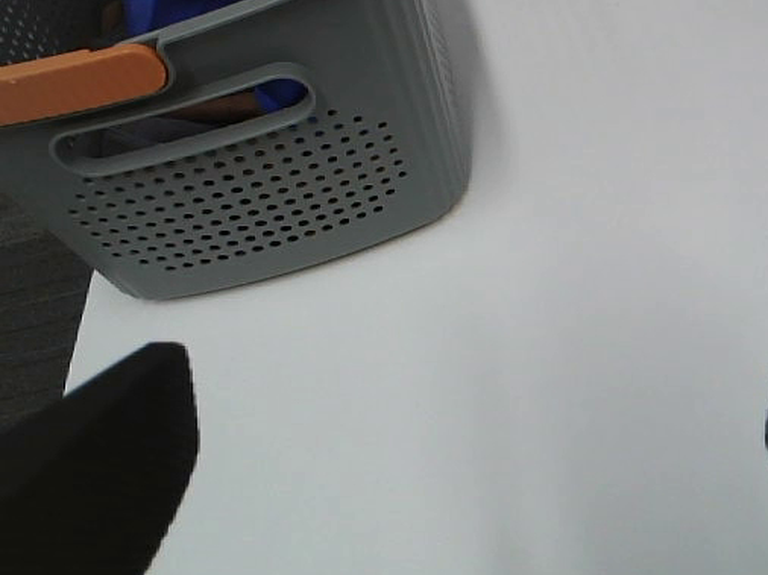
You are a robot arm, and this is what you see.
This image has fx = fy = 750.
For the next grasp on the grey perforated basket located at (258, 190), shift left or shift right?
left

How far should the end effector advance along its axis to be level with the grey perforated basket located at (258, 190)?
264mm

